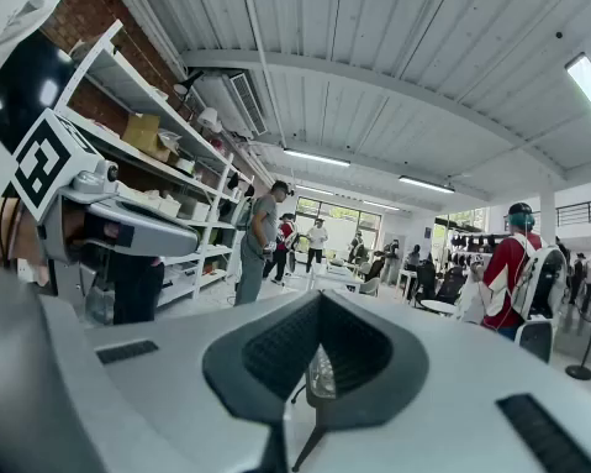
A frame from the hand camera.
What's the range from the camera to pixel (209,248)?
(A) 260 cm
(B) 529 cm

(A)

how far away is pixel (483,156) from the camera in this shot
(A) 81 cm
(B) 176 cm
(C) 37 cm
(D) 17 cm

(B)

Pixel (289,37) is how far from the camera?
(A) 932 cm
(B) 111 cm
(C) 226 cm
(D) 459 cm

(B)

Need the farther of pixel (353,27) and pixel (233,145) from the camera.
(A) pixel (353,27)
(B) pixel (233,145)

(B)

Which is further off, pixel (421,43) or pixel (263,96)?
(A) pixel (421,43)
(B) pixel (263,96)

(B)

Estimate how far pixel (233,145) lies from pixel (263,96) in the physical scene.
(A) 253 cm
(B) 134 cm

(B)

